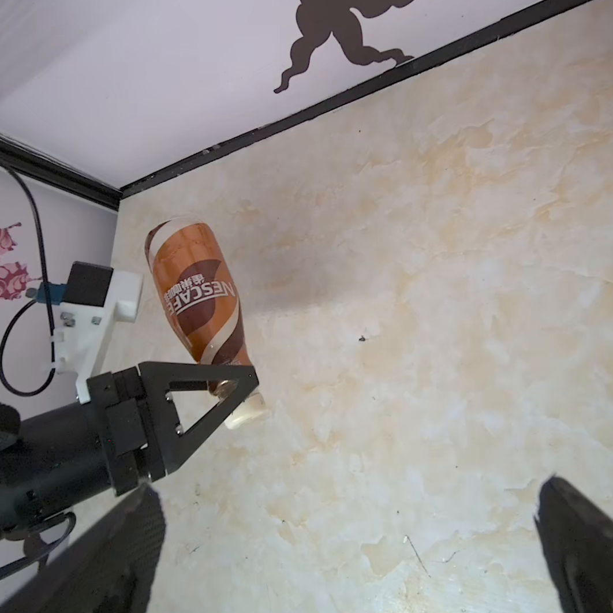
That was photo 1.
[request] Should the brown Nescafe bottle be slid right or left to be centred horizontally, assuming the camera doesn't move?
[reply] right
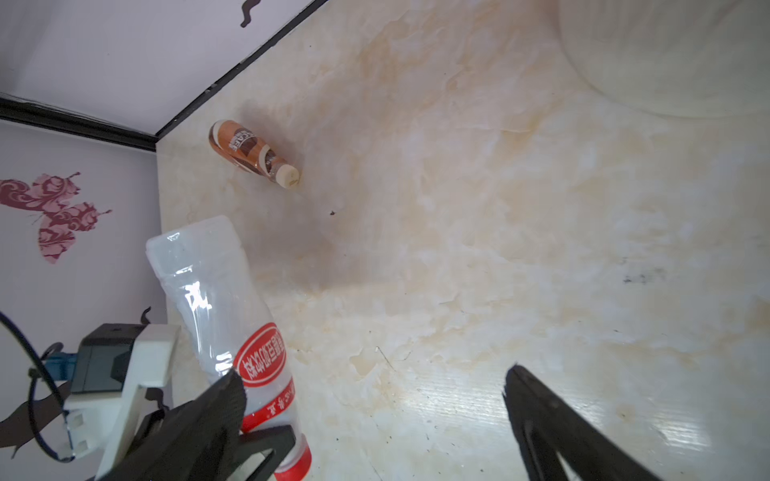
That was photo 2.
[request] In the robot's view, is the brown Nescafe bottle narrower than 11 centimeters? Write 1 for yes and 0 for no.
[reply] 1
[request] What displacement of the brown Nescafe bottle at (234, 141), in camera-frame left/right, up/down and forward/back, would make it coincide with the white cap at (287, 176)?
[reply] 8.6 centimeters to the right, 5.2 centimeters down and 1.5 centimeters back
